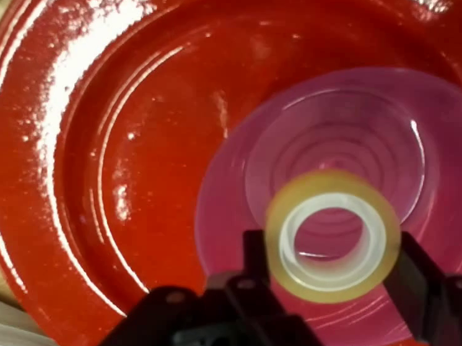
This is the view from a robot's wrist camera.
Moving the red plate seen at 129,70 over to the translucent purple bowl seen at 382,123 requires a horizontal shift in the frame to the right.
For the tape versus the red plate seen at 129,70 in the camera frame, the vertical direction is down.
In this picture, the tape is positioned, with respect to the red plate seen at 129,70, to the right.
